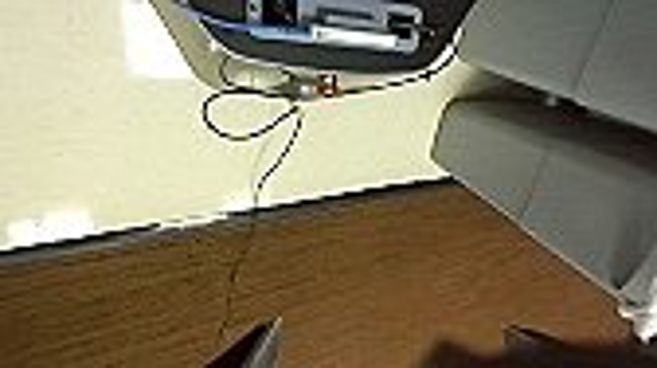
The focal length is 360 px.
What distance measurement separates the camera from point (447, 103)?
1029 millimetres

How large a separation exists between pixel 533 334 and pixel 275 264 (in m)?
0.933

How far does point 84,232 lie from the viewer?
756mm

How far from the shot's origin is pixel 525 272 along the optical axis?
1777mm

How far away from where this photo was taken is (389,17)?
427 millimetres

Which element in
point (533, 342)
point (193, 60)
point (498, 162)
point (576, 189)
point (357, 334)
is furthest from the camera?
point (357, 334)

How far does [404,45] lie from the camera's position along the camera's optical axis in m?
0.445

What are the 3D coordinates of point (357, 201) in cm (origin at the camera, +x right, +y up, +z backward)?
(8.8, -5.1, -105.0)

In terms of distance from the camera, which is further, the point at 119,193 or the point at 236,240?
the point at 236,240

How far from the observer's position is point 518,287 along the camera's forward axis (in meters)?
1.801

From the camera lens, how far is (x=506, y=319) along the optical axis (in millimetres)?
1883

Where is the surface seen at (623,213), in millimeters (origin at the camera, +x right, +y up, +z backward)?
(524, -51, -627)

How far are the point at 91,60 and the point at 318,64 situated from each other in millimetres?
480

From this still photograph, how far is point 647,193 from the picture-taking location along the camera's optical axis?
59.9 centimetres

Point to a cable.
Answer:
(260,135)

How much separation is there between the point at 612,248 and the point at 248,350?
0.763m

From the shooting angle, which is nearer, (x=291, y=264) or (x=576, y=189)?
(x=576, y=189)

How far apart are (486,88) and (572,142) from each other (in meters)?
0.392
